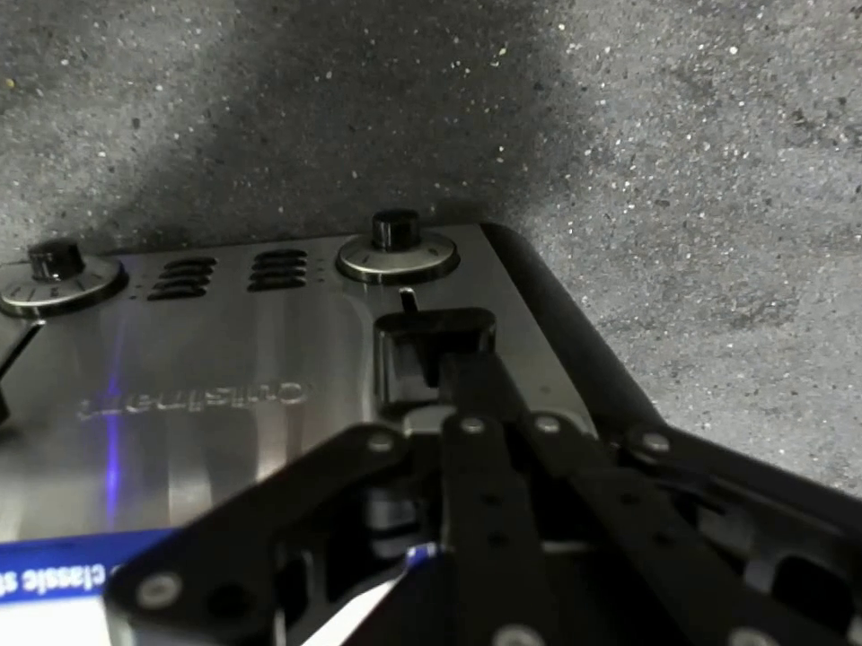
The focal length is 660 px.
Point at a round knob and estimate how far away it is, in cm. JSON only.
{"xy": [54, 257], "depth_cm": 25.8}
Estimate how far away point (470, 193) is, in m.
0.305
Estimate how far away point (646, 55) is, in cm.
28.3
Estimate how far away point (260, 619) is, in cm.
8.7
